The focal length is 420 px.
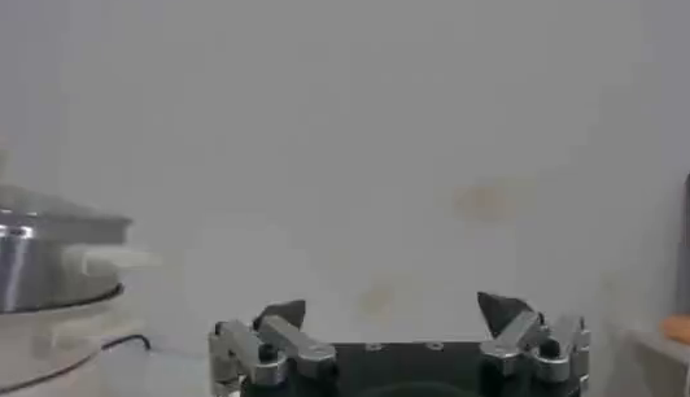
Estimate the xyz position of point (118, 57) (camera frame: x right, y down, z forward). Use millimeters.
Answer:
(-410, -255, 795)

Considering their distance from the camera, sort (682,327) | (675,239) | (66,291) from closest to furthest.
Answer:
(66,291), (682,327), (675,239)

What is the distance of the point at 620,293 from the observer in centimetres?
63.0

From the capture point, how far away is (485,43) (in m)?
0.695

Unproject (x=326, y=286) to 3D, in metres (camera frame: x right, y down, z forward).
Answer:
(-0.030, 0.144, 0.702)

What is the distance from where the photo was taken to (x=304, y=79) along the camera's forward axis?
741mm

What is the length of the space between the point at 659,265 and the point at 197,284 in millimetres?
751

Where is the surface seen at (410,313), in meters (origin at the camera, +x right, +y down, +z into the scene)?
(0.107, 0.186, 0.678)

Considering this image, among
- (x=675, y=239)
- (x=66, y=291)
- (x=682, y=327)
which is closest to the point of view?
(x=66, y=291)

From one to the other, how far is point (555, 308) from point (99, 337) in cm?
61.0

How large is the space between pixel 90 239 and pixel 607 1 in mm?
800

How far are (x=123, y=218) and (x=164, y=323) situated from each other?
1.194 ft

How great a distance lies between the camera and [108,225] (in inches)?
15.63

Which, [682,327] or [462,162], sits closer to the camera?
[682,327]

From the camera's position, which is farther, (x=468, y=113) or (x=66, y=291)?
(x=468, y=113)

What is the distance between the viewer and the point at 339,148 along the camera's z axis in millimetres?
722

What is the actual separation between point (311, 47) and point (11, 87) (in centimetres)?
56.5

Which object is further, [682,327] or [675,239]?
[675,239]

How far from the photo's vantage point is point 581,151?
2.159 ft

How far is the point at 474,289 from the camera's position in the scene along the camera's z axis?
26.20 inches

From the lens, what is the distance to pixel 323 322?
0.696m

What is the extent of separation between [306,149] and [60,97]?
47.0 centimetres

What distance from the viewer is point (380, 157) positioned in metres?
0.709
